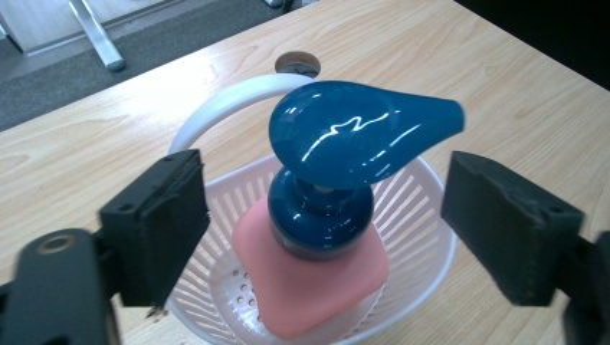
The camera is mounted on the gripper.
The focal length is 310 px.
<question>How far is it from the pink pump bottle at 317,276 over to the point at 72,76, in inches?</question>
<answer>Estimated: 58.0 inches.</answer>
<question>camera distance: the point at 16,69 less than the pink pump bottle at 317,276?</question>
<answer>no</answer>
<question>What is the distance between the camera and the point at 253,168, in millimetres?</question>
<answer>Its depth is about 157 millimetres.</answer>
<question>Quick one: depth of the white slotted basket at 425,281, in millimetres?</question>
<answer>About 139 millimetres.</answer>
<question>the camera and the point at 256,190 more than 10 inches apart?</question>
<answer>no</answer>
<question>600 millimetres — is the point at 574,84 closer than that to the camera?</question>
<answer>yes</answer>
